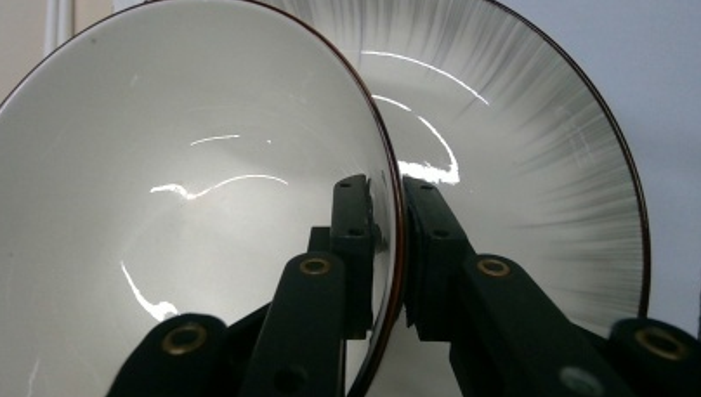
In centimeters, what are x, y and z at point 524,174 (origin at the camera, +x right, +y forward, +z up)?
(5.8, 12.4, 0.8)

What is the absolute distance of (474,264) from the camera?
0.235ft

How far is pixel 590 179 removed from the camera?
10.7cm

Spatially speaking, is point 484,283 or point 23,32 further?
point 23,32

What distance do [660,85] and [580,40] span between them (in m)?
0.03

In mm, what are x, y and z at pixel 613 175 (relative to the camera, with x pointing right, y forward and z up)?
(71, 102, 6)

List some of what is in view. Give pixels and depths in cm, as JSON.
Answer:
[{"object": "bowl", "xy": [181, 201], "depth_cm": 16.7}, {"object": "plate", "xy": [540, 179], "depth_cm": 12.1}]

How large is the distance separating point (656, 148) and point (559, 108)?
49mm

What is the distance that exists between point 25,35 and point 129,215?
0.13 m

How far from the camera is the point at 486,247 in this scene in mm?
129

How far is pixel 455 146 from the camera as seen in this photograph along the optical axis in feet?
0.45

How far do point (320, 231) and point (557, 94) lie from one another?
8.3cm

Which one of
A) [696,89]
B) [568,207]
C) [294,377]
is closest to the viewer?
[294,377]

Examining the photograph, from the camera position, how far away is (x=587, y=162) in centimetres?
10.8

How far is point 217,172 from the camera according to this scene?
0.17 metres

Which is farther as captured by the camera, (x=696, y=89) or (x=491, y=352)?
(x=696, y=89)

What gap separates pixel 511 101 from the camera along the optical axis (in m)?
0.13

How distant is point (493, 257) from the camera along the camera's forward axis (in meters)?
0.07
